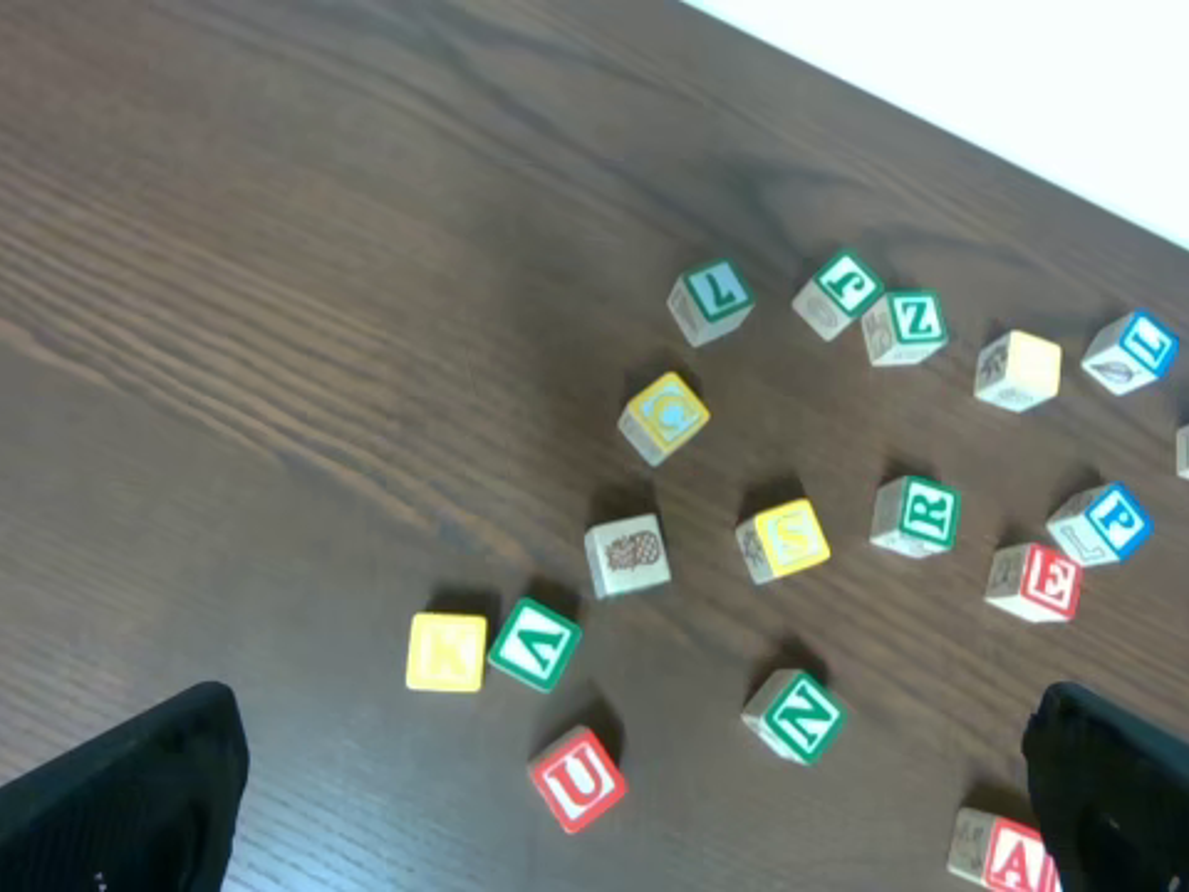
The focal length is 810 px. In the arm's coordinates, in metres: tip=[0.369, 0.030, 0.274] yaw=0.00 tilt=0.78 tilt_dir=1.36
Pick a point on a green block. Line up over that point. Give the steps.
Green block: at (538, 640)
Where the gripper would land: (499, 706)
Gap right in the picture ≈ 0.013 m
Gap up in the picture ≈ 0.027 m
Picture right, in the arm's axes = (cos(yaw), sin(yaw)) = (cos(0.00), sin(0.00)) = (1.000, 0.000)
Picture up, in the arm's axes = (-sin(yaw), cos(yaw)) = (0.000, 1.000)
Move = gap right × picture right + gap up × picture up = 0.013 × (1.000, 0.000) + 0.027 × (0.000, 1.000) = (0.013, 0.027) m
Target = tip + move = (0.369, 0.030) + (0.013, 0.027) = (0.382, 0.057) m
Distance to move = √(0.013² + 0.027²) = 0.030 m
Already lined up (within 0.02 m)? 0.030 ≥ 0.02, so no
